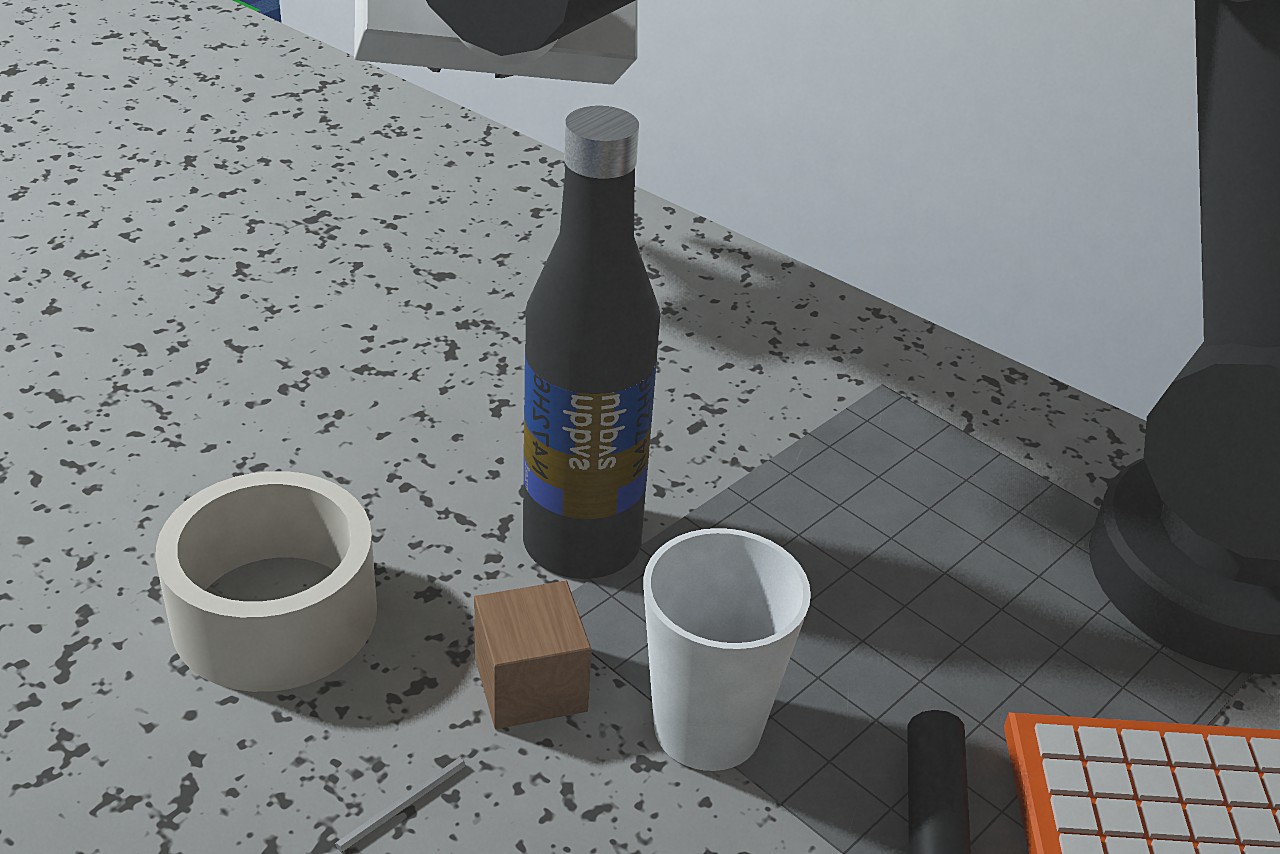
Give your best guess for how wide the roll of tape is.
About 0.090 m.

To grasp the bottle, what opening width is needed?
About 0.058 m.

